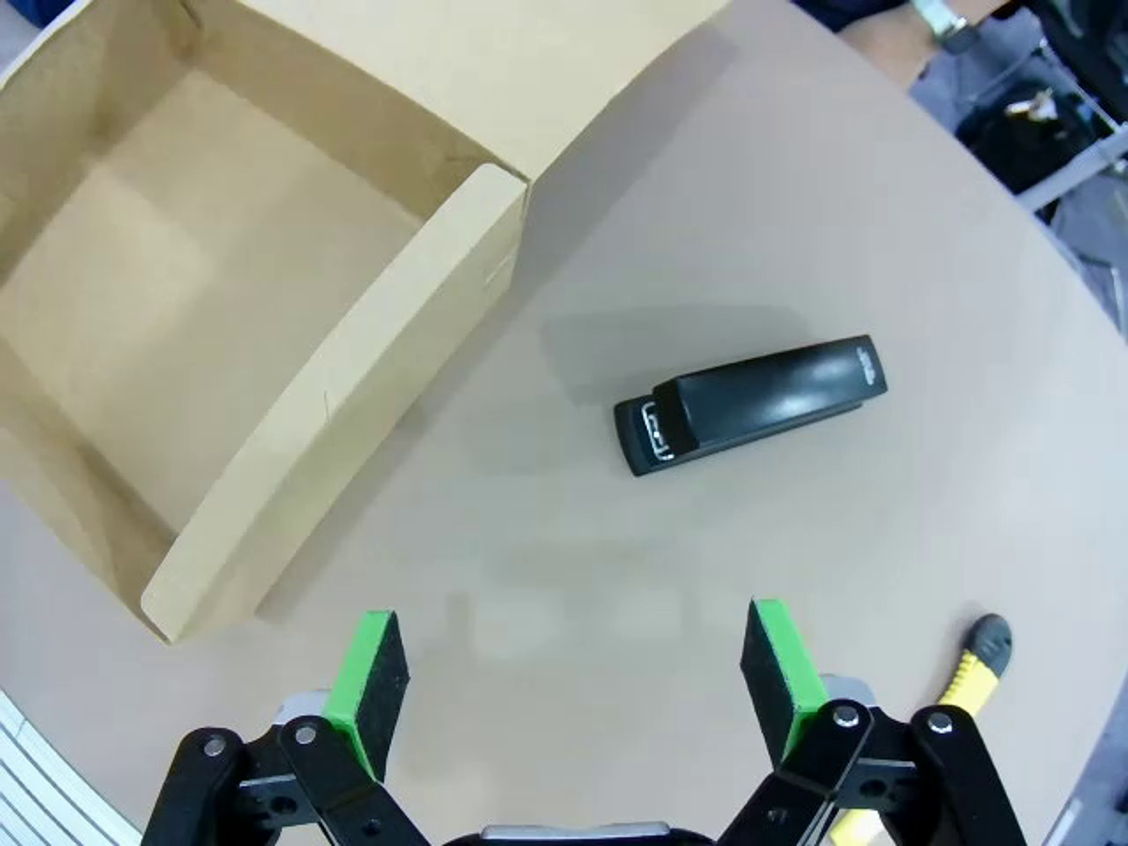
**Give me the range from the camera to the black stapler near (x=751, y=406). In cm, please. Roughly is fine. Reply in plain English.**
Relative to the camera, the black stapler near (x=751, y=406) sits at a depth of 23 cm.

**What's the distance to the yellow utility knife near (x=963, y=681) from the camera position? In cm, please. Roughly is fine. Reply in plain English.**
The depth of the yellow utility knife near (x=963, y=681) is 27 cm.

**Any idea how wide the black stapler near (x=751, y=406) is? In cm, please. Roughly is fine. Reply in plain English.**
The black stapler near (x=751, y=406) is approximately 3 cm in width.

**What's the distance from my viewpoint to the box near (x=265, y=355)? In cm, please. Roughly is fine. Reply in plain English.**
Seen from the camera, the box near (x=265, y=355) lies at a depth of 25 cm.

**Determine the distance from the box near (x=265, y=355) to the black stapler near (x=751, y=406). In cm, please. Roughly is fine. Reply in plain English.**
Measured in 3D, the distance from the box near (x=265, y=355) to the black stapler near (x=751, y=406) is 20 cm.

